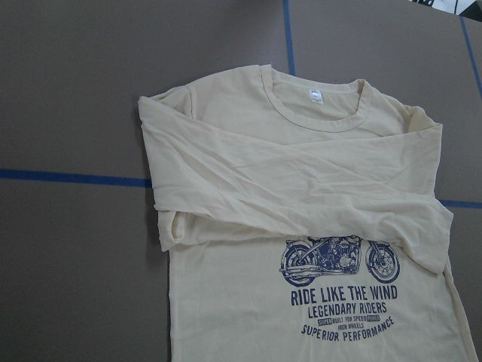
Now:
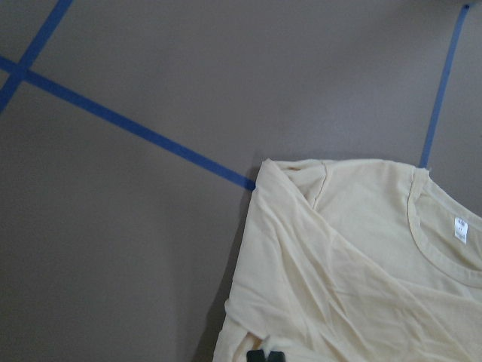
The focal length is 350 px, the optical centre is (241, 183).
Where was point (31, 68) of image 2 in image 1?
out of view
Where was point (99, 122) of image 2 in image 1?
[17, 181]
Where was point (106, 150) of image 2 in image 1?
[33, 200]
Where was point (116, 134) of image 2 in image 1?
[36, 185]
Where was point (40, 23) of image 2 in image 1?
out of view
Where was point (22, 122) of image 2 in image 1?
out of view
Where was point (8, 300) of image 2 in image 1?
out of view
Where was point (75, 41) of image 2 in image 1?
out of view
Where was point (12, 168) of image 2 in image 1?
out of view
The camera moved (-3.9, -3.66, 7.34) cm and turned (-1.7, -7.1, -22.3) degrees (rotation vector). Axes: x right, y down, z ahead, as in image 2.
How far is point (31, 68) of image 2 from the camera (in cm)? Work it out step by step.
Match in image 1: out of view, so can't triangulate
Depth ≈ 29.1 cm
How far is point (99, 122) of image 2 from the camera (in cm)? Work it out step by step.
Match in image 1: (17, 181)
Lens distortion: small
With the camera's turn undone = (17, 181) rotated by (1.7, 7.1, 22.3) degrees = (90, 100)
Disparity in y = 100 - 122 = -22 px
Pixels from centre = 100 - 183 = -83 px
Depth = (focal length * move down - pixels from centre * move ahead) / disparity = (350 * (-3.66) - (-83) * 7.34) / (-22) = (-1281 - (-609.22)) / (-22) = -671.78 / (-22) = 30.5 cm
